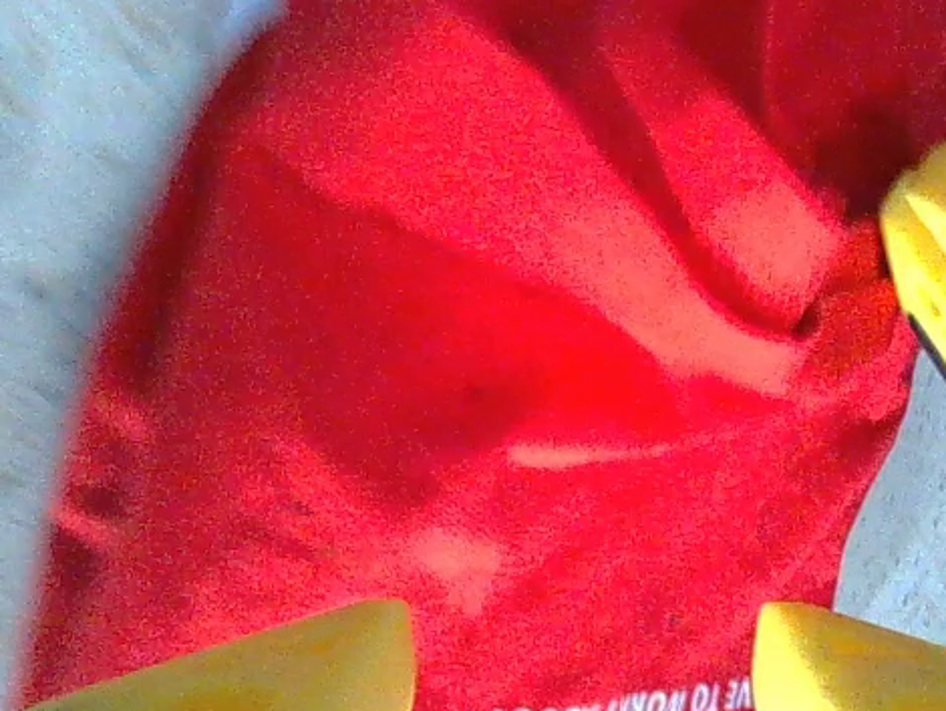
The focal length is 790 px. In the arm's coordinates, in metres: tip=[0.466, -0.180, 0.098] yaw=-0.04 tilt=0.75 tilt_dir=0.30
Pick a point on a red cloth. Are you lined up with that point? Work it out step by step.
Red cloth: pixel (506, 329)
Where the gripper would land, going straight down: (366, 492)
Error right in the image ≈ 0.033 m
Error up in the image ≈ 0.023 m
Image right, in the arm's axes = (cos(yaw), sin(yaw)) = (cos(-0.04), sin(-0.04)) = (0.999, -0.040)
Image up, in the arm's axes = (-sin(yaw), cos(yaw)) = (0.040, 0.999)
Move = error right × image right + error up × image up = 0.033 × (0.999, -0.040) + 0.023 × (0.040, 0.999) = (0.034, 0.022) m
Goal = tip + move = (0.466, -0.180) + (0.034, 0.022) = (0.500, -0.158) m
Distance to move = √(0.034² + 0.022²) = 0.040 m
Lined up (within 0.02 m)? 0.040 ≥ 0.02, so no
